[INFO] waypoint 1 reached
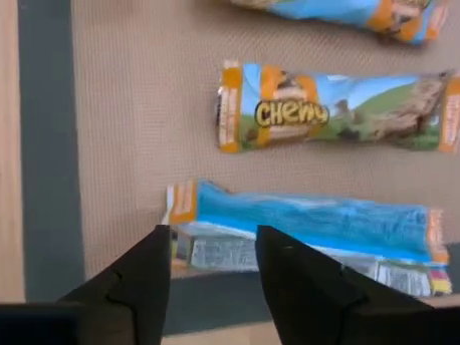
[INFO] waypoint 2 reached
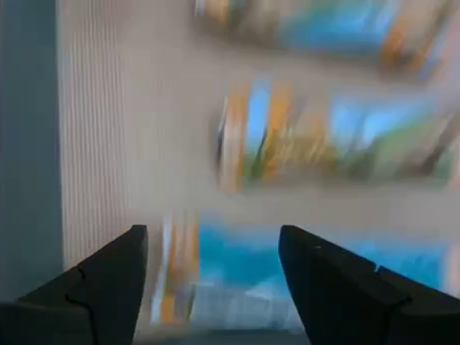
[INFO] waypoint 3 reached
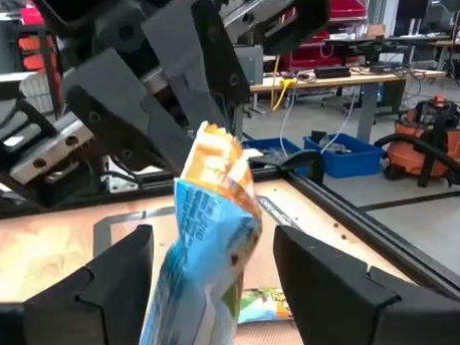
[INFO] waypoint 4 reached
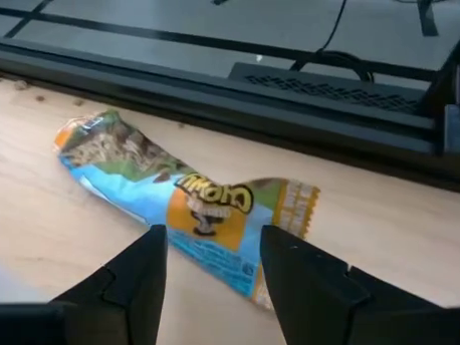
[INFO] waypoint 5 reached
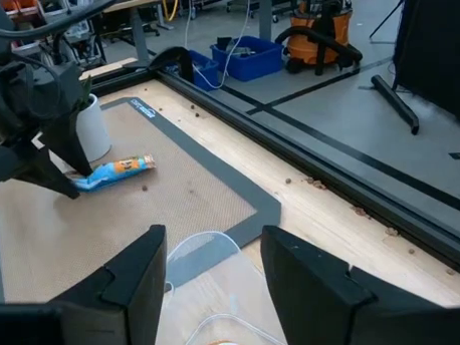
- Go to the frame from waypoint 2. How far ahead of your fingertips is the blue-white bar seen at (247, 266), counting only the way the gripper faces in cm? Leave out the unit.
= 1.9
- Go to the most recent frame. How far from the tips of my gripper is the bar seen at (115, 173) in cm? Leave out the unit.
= 29.8
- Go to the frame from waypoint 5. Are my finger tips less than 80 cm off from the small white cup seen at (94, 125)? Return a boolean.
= True
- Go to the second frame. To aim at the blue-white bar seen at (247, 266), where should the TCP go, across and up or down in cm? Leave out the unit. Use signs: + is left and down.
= [-1.6, 2.4]
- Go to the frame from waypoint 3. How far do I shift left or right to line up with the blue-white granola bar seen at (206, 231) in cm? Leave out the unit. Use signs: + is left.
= 0.5
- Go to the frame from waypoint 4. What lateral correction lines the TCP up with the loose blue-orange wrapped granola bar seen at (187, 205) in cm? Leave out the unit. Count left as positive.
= 0.9
